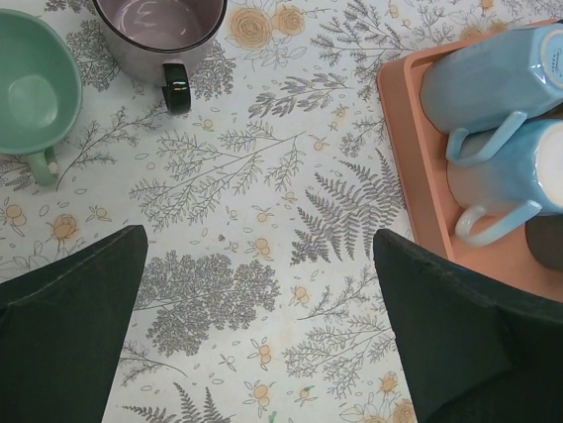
With scissors working down from the picture's top, which of the mug at pixel (534,175) or the green cup at pixel (16,73) do they reach first?
Answer:
The green cup.
To help someone find the mug at pixel (534,175), should I tell them to look left of the green cup at pixel (16,73) in the image?
Answer:
No.
To line the mug at pixel (534,175) up vertically with the green cup at pixel (16,73) in the picture, must the mug at pixel (534,175) slide to the left?
Answer:
Yes.
After the wrist spins the camera 360 degrees about its viewing axis, where does the tray at pixel (506,260) appear, left or right?
Answer:
Right.
If the photo is revealed on screen with an upward wipe, which of the mug at pixel (534,175) or the green cup at pixel (16,73) shows up first?
Answer:
The mug.
